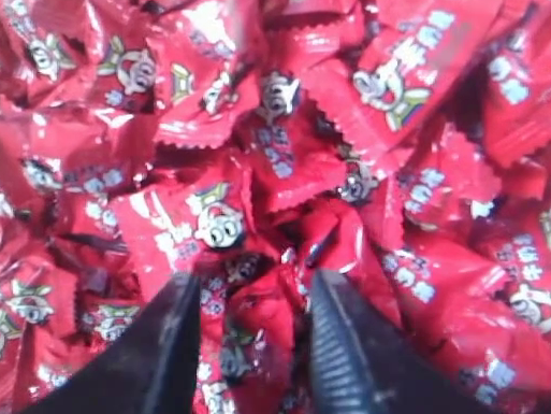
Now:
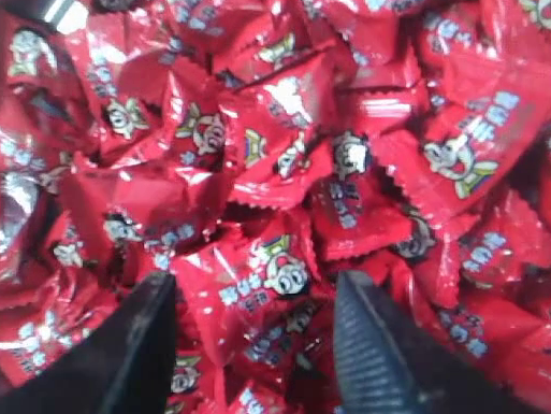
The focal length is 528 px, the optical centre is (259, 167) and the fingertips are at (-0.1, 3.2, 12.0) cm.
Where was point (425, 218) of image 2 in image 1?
[361, 156]
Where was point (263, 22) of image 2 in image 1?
out of view
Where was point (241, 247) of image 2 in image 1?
[175, 195]
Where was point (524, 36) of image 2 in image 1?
out of view
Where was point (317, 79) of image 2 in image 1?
[240, 1]
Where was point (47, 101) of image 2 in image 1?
out of view
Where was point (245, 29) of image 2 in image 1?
out of view
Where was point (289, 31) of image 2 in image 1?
out of view
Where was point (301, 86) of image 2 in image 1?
[223, 10]
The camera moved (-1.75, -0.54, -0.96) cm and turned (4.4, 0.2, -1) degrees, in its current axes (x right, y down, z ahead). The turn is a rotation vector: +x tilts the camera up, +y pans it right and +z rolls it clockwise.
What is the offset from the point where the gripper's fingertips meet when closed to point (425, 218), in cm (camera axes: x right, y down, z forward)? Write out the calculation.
Match in image 1: (361, 156)
Lens distortion: small
Corrected for the turn = (361, 156) rotated by (-4.4, -0.2, 1) degrees = (359, 198)
Shift in x = 359 - 425 = -66 px
Pixels from centre = 359 - 259 = 100 px
Depth = (focal length × move right - pixels from centre × move ahead) / shift = (528 × (-1.75) - 100 × (-0.96)) / (-66) = (-924 - (-96)) / (-66) = -828 / (-66) = 12.5 cm
Right of the camera = (x - centre x) × depth / focal length = (425 - 259) × 12.5 / 528 = 3.9 cm
Down from the camera = (y - centre y) × depth / focal length = (218 - 167) × 12.5 / 528 = 1.2 cm
Offset = (right, down, depth) - fingertips = (3.9, 1.2, 12.5) - (-0.1, 3.2, 12.0) = (4.0, -2.0, 0.5) cm
Is that point where the fingertips would close? maybe
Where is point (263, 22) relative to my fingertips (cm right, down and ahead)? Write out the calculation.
Match in image 1: out of view, so can't triangulate
Depth ≈ 12.8 cm
Right of the camera = (x - centre x) × depth / focal length = (263 - 259) × 12.8 / 528 = 0.1 cm
Down from the camera = (y - centre y) × depth / focal length = (22 - 167) × 12.8 / 528 = -3.5 cm
Offset = (right, down, depth) - fingertips = (0.1, -3.5, 12.8) - (-0.1, 3.2, 12.0) = (0.2, -6.7, 0.8) cm
Is that point where the fingertips would close? no
